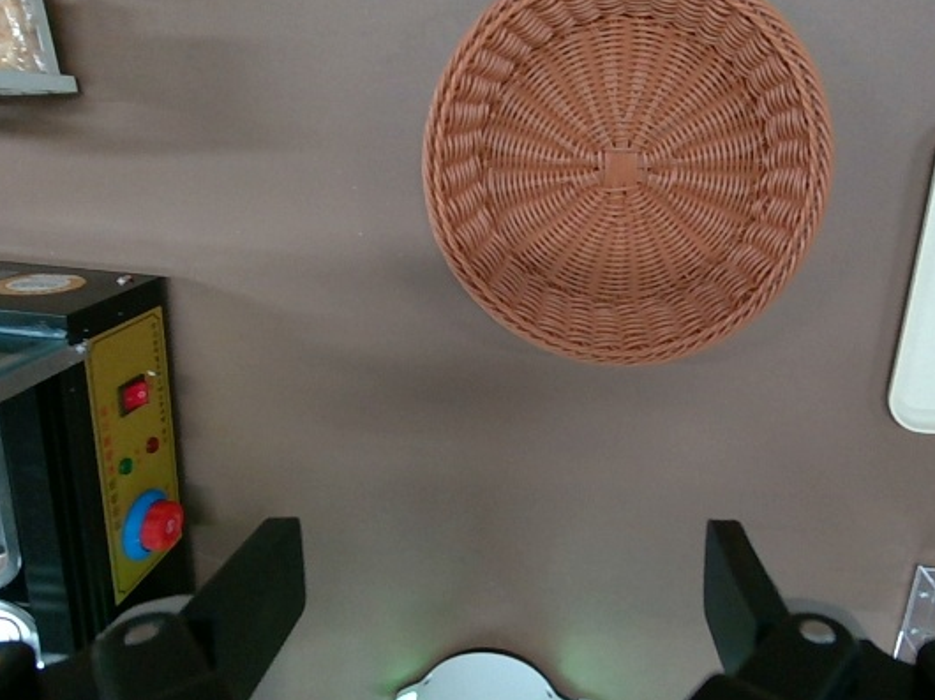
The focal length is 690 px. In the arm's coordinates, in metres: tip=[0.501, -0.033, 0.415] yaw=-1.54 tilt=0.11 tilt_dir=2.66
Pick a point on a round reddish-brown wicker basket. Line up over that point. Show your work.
Round reddish-brown wicker basket: at (628, 159)
Spot straight below the gripper: (569, 246)
Error right in the picture ≈ 0.046 m
Error up in the picture ≈ 0.069 m
Picture right, in the arm's axes = (cos(yaw), sin(yaw)) = (cos(-1.54), sin(-1.54)) = (0.031, -1.000)
Picture up, in the arm's axes = (-sin(yaw), cos(yaw)) = (1.000, 0.031)
Move = error right × picture right + error up × picture up = 0.046 × (0.031, -1.000) + 0.069 × (1.000, 0.031) = (0.070, -0.044) m
Target = tip + move = (0.501, -0.033) + (0.070, -0.044) = (0.571, -0.077) m
Distance to move = √(0.070² + (-0.044)²) = 0.083 m
Lined up to begin with (within 0.02 m)? 0.083 ≥ 0.02, so no
